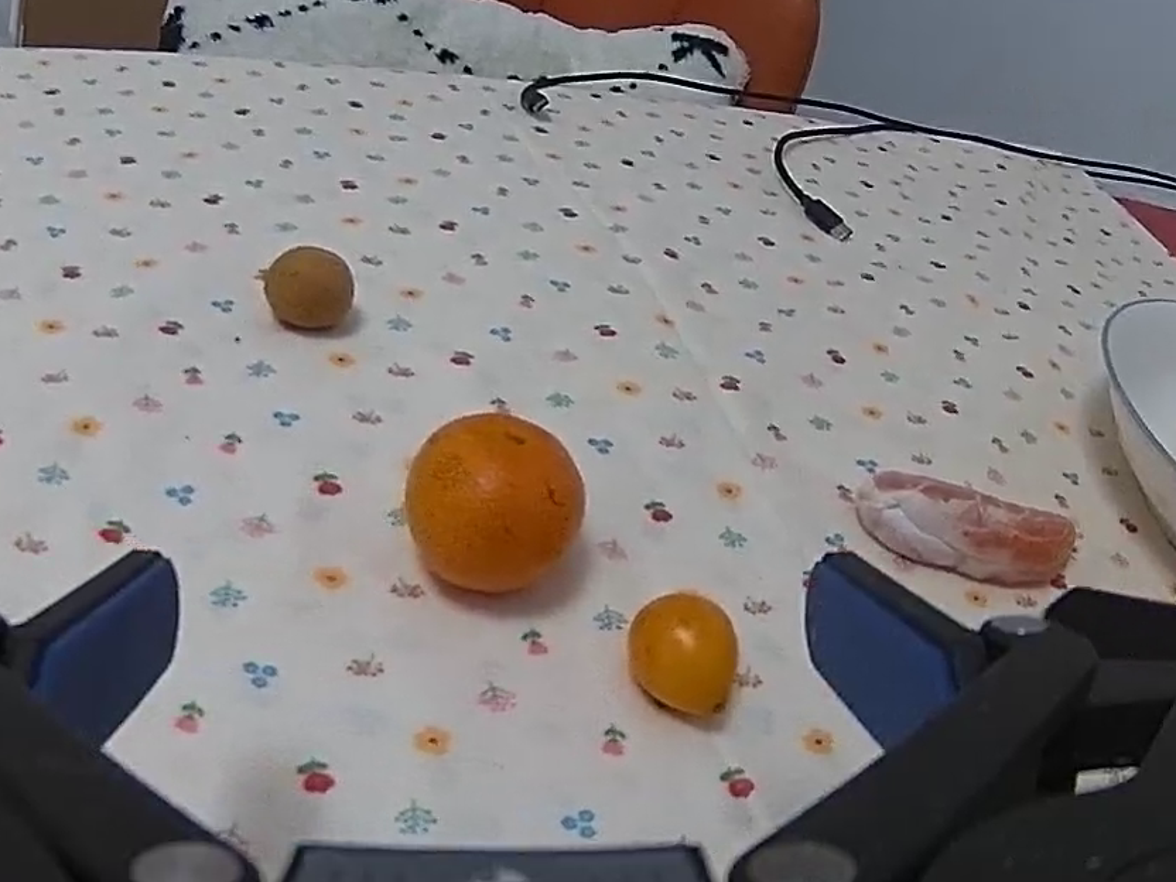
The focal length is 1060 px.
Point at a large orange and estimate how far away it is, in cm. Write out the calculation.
Pixel: (495, 495)
Endpoints: (451, 583), (531, 422)
Size in pixels = sqrt((531 - 451)**2 + (583 - 422)**2) = 180 px
Actual size ~ 4.1 cm
Depth = focal length * actual size / size in pixels = 1060 * 4.1 / 180 = 24.1 cm
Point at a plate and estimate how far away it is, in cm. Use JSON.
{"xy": [1171, 355], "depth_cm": 37.4}
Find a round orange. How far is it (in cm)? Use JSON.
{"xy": [684, 636], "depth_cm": 21.8}
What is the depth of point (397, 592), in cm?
23.9
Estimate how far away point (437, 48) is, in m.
0.815
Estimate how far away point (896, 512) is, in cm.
27.9
